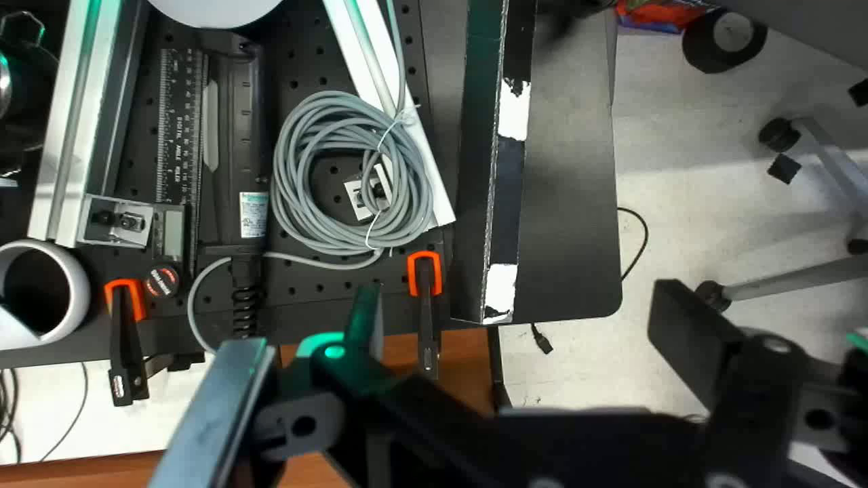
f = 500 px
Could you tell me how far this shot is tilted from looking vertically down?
Approximately 5°.
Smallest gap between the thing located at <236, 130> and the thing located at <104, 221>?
Approximately 4.6 centimeters.
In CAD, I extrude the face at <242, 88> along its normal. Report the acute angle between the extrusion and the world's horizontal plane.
Approximately 79°.
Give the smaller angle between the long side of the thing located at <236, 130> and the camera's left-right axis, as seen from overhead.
Approximately 88°.
